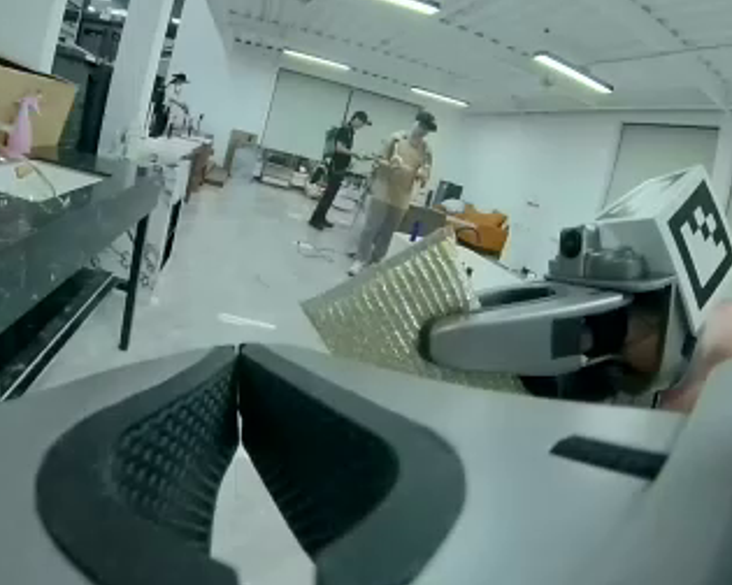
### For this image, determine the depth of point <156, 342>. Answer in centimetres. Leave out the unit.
150.5

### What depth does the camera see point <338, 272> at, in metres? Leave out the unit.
3.331

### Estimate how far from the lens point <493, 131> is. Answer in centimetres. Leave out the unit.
587.9

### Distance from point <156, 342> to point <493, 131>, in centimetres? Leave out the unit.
618.7

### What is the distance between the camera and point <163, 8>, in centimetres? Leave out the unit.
147.3

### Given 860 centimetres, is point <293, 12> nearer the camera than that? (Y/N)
Y.

